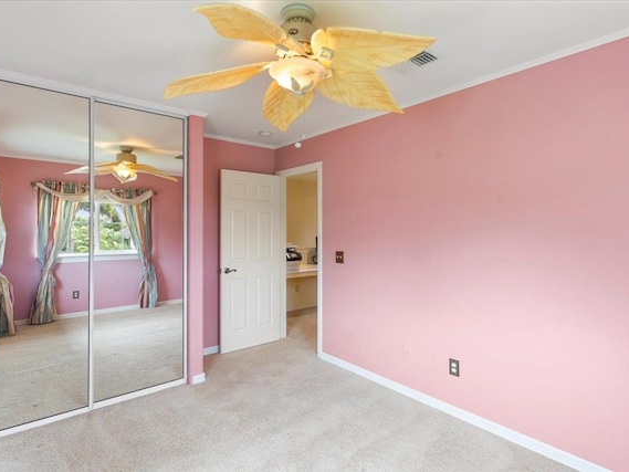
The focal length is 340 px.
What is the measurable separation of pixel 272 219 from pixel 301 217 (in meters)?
1.77

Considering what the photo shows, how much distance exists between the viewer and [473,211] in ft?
7.87

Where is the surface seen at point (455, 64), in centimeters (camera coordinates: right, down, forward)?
(89, -108, 214)

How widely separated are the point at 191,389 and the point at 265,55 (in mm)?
2650

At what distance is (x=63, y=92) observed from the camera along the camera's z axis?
2513 millimetres

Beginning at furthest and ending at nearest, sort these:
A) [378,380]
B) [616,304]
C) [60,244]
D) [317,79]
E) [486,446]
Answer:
[378,380] > [60,244] > [486,446] > [616,304] > [317,79]

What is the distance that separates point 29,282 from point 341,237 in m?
2.49

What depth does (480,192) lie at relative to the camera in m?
2.36

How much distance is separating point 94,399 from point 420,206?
2937 mm

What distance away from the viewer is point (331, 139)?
3.54m

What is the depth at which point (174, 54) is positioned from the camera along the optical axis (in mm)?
2047

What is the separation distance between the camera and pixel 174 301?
305 centimetres

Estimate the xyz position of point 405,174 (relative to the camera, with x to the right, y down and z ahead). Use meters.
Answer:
(0.76, -0.52, 2.85)

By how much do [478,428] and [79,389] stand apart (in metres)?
2.97

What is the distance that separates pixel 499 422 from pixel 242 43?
285cm

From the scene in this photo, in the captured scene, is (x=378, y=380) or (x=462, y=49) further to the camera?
(x=378, y=380)

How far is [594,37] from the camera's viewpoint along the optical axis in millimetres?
1812

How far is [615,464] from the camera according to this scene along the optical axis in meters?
1.82

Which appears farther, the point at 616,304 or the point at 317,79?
the point at 616,304

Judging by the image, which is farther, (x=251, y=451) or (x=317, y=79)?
(x=251, y=451)

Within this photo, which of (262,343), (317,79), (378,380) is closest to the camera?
(317,79)

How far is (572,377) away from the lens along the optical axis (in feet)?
6.43

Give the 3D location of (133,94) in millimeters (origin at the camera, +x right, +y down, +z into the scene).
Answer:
(-1393, -1089, 2682)
